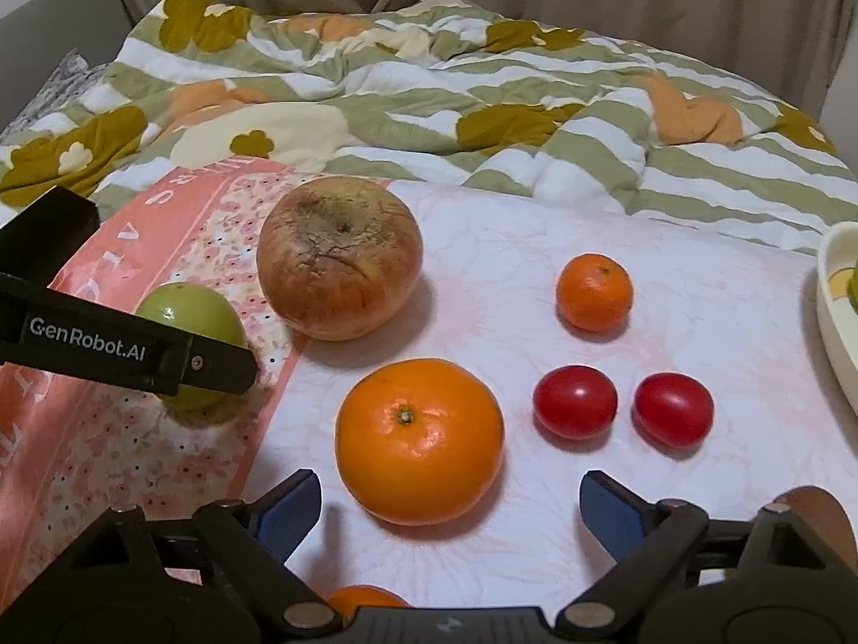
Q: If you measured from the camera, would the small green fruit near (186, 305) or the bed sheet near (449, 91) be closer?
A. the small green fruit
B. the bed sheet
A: A
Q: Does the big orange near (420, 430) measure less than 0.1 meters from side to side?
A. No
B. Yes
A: B
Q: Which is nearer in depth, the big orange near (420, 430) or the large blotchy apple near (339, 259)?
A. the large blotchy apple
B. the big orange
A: B
